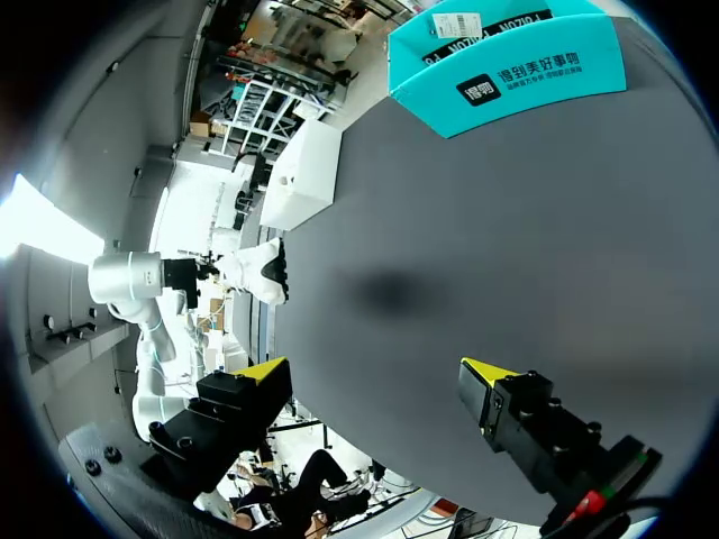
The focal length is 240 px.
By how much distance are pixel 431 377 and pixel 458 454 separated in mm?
150

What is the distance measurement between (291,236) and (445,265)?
768 mm

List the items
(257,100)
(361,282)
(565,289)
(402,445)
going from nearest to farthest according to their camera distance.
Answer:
(565,289)
(402,445)
(361,282)
(257,100)

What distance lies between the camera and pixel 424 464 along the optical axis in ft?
1.097

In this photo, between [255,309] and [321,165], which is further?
[255,309]

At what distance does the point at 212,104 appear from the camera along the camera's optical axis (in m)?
2.286

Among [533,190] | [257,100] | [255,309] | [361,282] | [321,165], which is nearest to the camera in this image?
[533,190]

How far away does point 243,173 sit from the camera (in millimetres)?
3159

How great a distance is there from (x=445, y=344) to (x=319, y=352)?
427 millimetres

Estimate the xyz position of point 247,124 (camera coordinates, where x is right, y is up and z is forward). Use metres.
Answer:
(-2.195, 2.621, 2.991)

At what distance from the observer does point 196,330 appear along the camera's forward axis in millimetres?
1305

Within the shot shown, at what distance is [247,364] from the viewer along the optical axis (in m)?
4.064

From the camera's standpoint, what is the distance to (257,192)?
3.547 metres

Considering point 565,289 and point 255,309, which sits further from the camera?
point 255,309

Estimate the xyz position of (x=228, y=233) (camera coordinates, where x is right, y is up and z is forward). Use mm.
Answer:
(-2521, 746, 3444)

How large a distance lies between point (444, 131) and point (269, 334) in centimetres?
113.8

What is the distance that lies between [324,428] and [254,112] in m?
4.429

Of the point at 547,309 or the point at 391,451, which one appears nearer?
the point at 547,309

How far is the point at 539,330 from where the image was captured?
9.67 inches

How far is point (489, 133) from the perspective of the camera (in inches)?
12.61

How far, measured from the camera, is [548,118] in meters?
0.232

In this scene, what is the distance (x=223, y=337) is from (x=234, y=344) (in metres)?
0.264

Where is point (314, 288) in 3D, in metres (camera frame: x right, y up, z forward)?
(-0.194, -0.037, 0.727)
